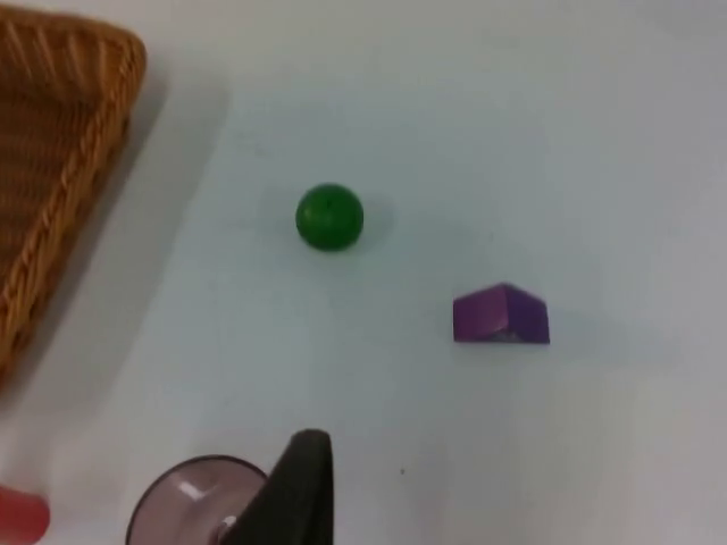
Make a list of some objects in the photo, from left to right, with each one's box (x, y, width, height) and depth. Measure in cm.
brown wicker basket: [0, 6, 145, 378]; 49.7 cm
green ball: [295, 184, 69, 67]; 43.7 cm
purple triangular block: [453, 284, 97, 60]; 40.9 cm

